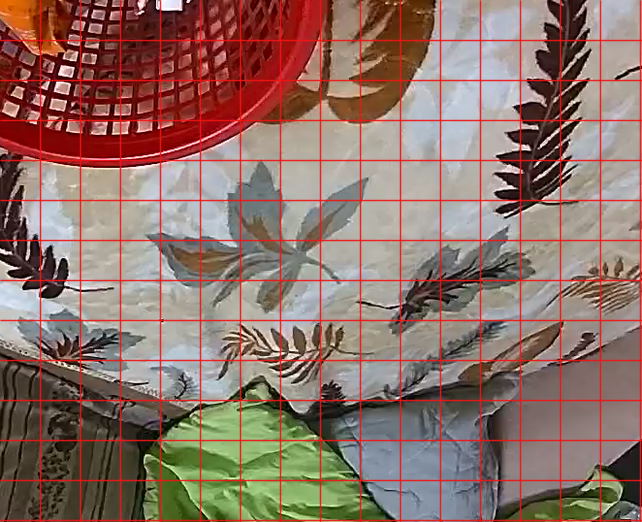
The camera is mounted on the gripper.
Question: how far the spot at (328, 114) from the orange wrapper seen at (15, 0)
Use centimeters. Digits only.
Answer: 17.0

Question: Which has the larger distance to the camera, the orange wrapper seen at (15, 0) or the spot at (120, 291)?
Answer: spot at (120, 291)

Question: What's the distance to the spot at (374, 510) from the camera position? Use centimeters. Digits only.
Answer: 79.0

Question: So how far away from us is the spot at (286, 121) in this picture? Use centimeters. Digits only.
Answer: 31.5

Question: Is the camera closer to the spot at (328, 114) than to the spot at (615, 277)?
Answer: Yes

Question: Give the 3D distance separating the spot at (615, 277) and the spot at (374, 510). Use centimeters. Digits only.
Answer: 44.8

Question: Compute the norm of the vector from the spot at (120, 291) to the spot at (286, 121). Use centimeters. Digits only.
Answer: 21.3

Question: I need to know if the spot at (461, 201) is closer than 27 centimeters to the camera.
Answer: No

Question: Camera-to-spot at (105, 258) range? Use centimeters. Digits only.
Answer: 40.7

